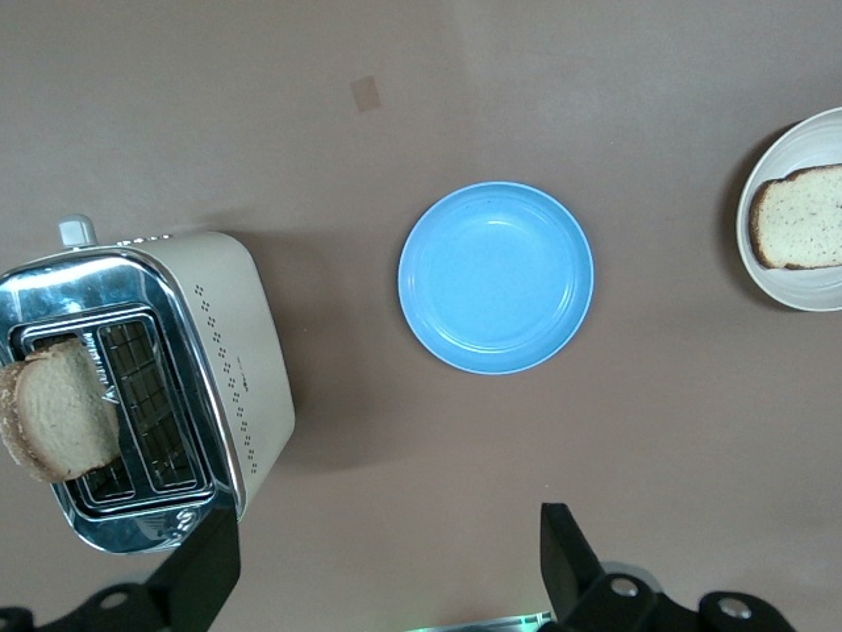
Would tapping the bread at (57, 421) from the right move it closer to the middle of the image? no
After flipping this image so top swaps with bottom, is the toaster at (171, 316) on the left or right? left
